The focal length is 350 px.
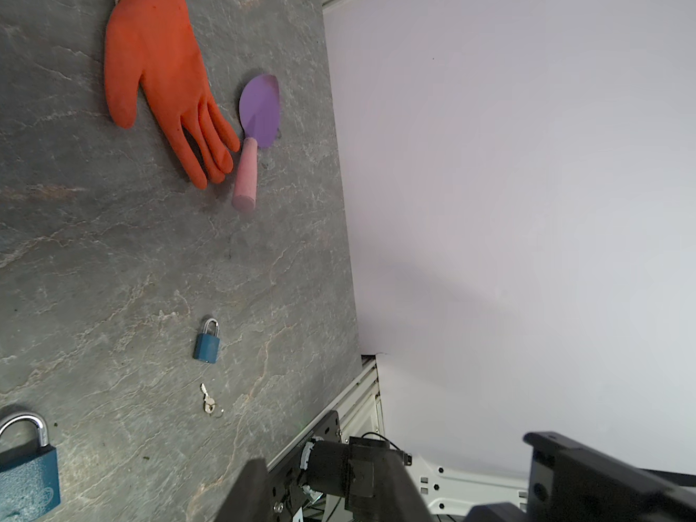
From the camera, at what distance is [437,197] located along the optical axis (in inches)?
28.02

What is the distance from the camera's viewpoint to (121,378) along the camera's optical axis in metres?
0.27

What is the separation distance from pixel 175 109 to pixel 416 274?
0.54 metres

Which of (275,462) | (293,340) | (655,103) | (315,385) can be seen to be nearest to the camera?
(275,462)

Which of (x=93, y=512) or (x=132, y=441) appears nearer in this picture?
(x=93, y=512)

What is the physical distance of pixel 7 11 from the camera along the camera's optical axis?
0.23 meters

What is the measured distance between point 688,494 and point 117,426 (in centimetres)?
32.7

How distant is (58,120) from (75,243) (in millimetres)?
85

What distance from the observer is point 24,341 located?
21.2 cm

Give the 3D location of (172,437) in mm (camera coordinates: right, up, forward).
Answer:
(-161, -151, 305)

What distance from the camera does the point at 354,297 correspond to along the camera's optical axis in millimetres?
788

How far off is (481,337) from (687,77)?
47.7 centimetres

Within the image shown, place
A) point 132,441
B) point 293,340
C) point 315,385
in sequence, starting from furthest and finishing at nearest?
1. point 315,385
2. point 293,340
3. point 132,441

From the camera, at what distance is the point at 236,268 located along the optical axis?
0.41m

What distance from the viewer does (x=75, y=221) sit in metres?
0.25

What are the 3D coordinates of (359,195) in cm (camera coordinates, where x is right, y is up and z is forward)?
(2.2, 12.9, 76.3)

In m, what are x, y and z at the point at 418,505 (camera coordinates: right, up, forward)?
(0.014, -0.048, 0.074)

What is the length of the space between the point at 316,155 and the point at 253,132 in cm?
19.2

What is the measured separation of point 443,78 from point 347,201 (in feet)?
0.90

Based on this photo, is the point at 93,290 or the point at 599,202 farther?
the point at 599,202

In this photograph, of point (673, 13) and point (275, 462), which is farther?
point (673, 13)

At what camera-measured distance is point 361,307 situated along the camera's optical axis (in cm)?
78.3

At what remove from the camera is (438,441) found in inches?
29.79
